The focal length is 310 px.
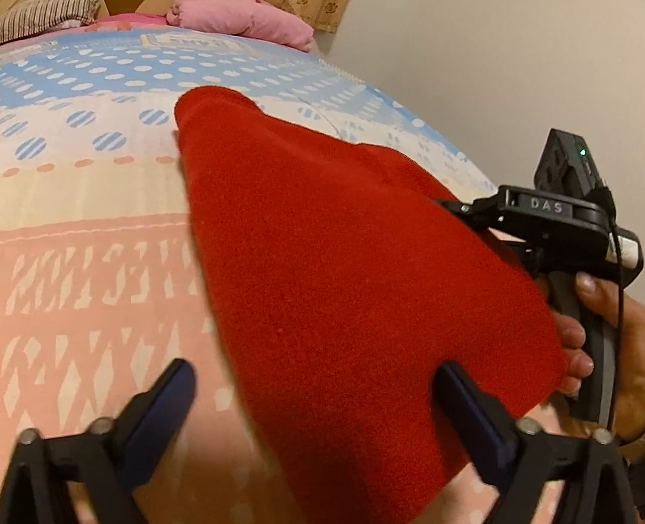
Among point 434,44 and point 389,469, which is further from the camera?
point 434,44

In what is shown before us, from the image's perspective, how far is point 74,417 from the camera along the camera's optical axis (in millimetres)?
67

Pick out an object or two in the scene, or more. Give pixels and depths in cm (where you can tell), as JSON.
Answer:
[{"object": "patterned bedspread", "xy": [49, 245]}, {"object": "folded red knit garment", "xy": [347, 295], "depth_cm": 11.6}, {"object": "wall", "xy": [521, 37]}]

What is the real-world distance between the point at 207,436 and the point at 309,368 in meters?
0.043

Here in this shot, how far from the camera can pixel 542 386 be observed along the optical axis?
0.412ft

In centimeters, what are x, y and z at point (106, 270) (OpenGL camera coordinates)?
(-9.9, -0.3, -11.4)

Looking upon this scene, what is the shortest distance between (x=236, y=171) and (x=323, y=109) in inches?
12.27

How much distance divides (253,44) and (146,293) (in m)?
0.923

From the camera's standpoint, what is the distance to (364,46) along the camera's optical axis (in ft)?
5.007

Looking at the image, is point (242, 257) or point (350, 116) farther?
point (350, 116)

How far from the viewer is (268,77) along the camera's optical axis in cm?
45.1

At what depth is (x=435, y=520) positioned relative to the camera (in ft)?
0.279

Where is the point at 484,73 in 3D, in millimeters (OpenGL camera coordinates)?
(820, 960, -1162)

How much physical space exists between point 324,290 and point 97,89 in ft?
1.216

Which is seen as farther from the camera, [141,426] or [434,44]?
[434,44]

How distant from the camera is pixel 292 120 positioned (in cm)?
31.7

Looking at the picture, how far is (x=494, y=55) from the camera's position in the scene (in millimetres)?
1081

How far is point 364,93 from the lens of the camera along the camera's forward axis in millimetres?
638
